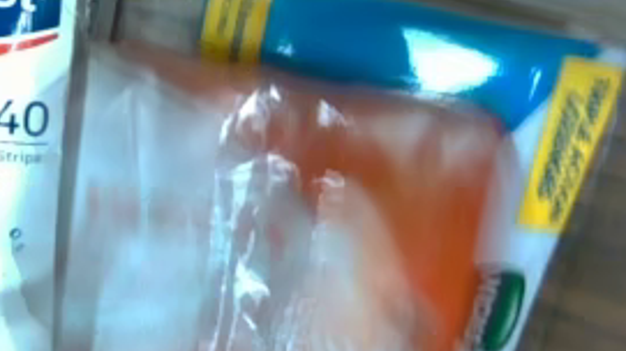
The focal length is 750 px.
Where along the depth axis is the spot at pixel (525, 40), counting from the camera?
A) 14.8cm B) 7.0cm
A) 14.8cm
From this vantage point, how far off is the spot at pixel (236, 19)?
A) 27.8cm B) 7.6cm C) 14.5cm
C) 14.5cm
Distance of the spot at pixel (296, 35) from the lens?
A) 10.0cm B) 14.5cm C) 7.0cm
B) 14.5cm
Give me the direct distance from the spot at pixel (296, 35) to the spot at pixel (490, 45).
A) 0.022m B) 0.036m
B) 0.036m
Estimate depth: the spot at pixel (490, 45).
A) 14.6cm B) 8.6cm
A) 14.6cm
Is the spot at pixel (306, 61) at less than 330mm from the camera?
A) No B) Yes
B) Yes
